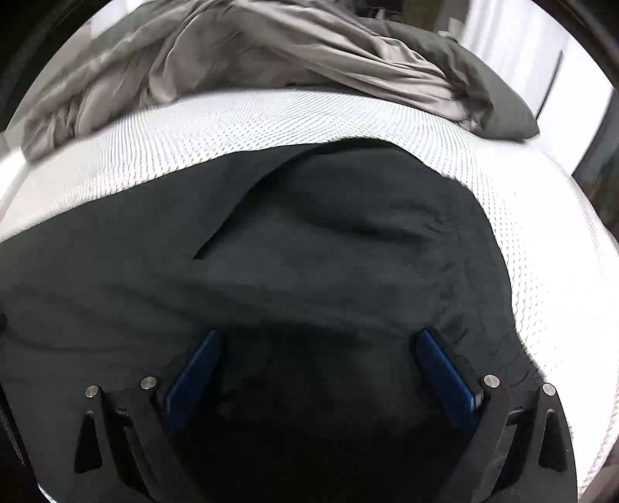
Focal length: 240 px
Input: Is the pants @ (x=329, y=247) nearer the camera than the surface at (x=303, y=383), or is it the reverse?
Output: the surface at (x=303, y=383)
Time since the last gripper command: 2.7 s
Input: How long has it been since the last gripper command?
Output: 2.7 s
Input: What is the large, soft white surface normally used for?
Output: Sleeping or resting on
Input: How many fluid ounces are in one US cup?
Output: 8 fluid ounces
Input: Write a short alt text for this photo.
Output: A gripper reaches toward dark fabric spread on a white textured surface.
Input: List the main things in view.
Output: Black garment, white mattress, crumpled grey bedding, two gripper fingers
